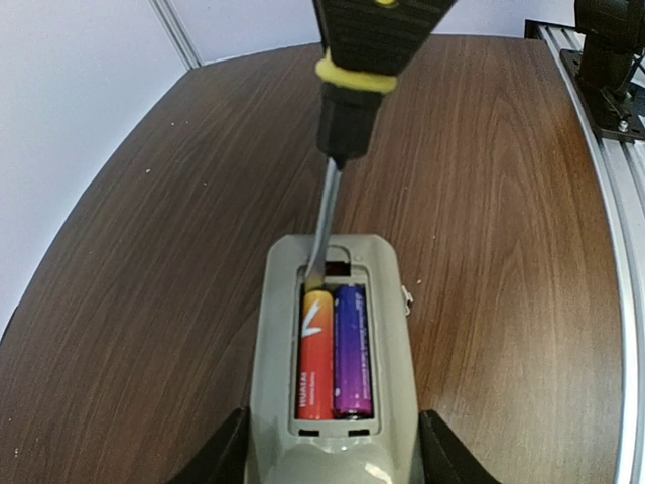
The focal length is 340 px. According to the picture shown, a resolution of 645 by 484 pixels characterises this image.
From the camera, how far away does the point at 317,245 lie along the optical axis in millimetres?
107

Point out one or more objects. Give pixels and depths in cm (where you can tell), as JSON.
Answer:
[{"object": "yellow-handled screwdriver", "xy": [345, 111], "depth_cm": 7.5}, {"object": "grey remote control", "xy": [333, 252]}]

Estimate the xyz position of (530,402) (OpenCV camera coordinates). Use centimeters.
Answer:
(12.2, 9.2, 16.9)

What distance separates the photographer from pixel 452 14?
0.46m

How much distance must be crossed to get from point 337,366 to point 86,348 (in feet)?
1.07

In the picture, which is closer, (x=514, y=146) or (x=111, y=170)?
(x=514, y=146)

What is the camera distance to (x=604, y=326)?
0.18 m

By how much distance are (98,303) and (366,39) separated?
378 millimetres

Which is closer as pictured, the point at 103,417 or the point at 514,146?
the point at 103,417

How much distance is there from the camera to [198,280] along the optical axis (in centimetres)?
28.9

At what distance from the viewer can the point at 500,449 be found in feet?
0.53

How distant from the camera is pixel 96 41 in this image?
444 mm

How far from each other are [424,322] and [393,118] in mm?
230

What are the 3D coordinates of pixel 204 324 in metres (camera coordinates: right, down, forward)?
(-0.105, 0.060, 0.262)

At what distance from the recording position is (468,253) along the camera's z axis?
0.777ft

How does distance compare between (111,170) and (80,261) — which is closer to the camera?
(80,261)

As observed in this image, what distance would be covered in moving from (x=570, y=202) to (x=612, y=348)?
12.6 centimetres

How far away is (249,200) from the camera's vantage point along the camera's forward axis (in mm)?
329
